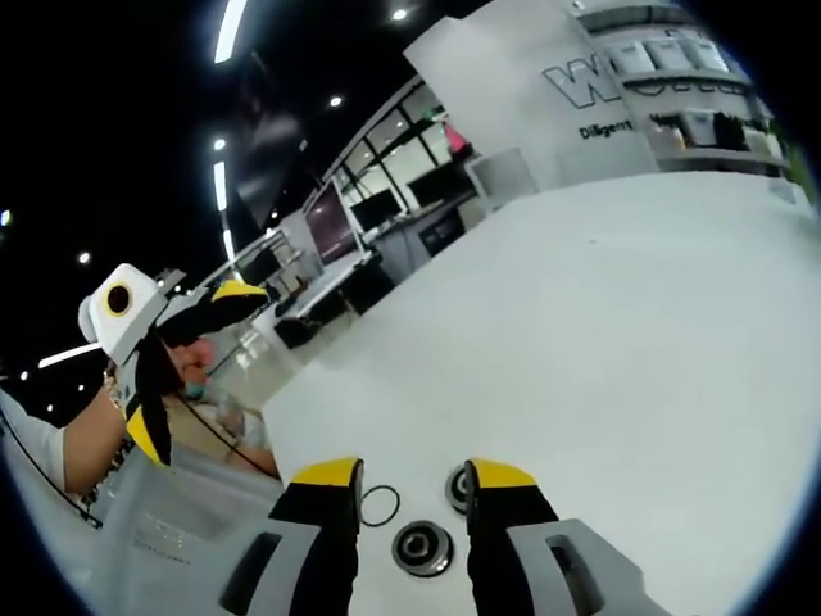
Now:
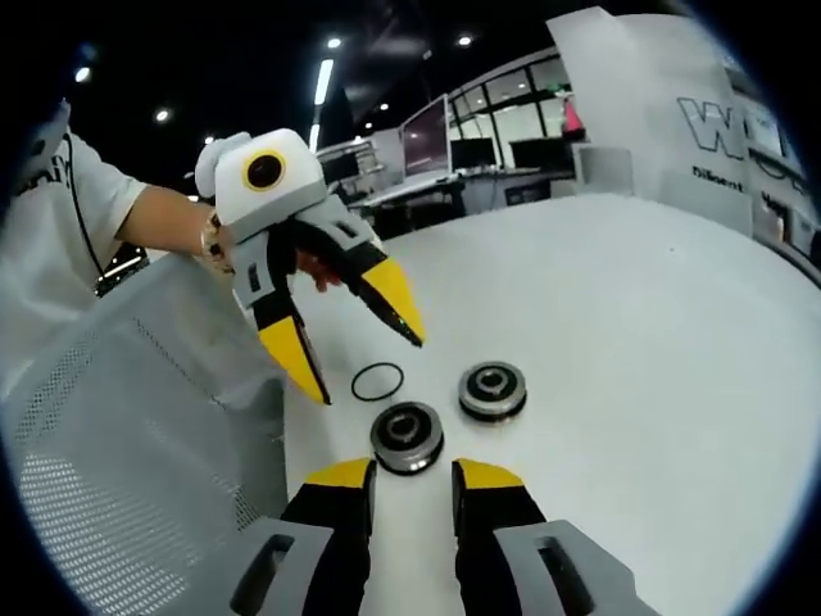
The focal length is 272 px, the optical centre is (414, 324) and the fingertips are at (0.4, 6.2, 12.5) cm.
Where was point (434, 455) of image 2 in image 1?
[449, 556]
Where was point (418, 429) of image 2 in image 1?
[428, 544]
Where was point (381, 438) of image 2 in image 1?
[403, 559]
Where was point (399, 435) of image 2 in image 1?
[415, 553]
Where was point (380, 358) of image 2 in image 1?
[372, 482]
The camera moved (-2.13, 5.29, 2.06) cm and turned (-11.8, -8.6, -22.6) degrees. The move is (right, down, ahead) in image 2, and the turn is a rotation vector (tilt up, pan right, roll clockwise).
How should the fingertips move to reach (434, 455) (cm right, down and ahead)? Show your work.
Match in image 1: (449, 556)
Lens distortion: too large to triangulate
Estimated depth ≈ 13.6 cm
Right of the camera ≈ 1.1 cm
Down from the camera ≈ 7.1 cm
From the fingertips = (right, down, depth) − fingertips = (1.1, 7.1, 13.6) − (0.4, 6.2, 12.5) = (0.7, 0.9, 1.1) cm
Between the fingers? maybe
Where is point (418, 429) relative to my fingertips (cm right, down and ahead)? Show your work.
Match in image 1: (428, 544)
Lens distortion: too large to triangulate
Estimated depth ≈ 14.2 cm
Right of the camera ≈ 0.3 cm
Down from the camera ≈ 5.8 cm
From the fingertips = (right, down, depth) − fingertips = (0.3, 5.8, 14.2) − (0.4, 6.2, 12.5) = (-0.1, -0.4, 1.7) cm
Between the fingers? no
